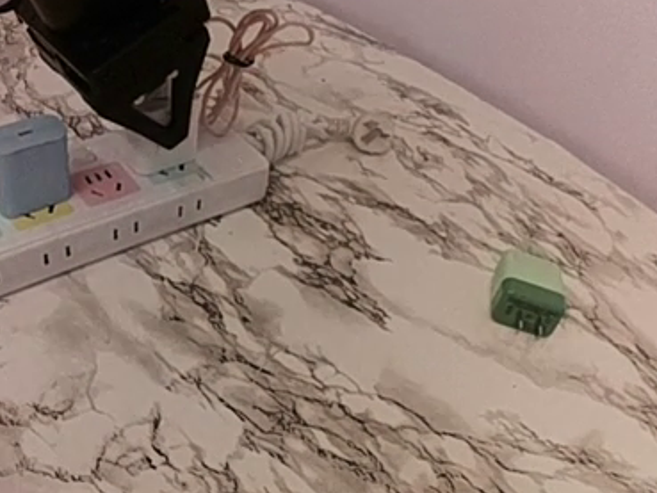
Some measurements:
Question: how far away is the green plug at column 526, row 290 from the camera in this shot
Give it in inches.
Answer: 14 inches

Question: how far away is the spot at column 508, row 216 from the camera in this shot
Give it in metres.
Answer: 0.45 metres

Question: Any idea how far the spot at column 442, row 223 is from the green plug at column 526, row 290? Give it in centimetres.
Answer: 9 centimetres

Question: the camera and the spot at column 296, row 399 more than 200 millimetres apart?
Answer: yes

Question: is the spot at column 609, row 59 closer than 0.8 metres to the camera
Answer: yes

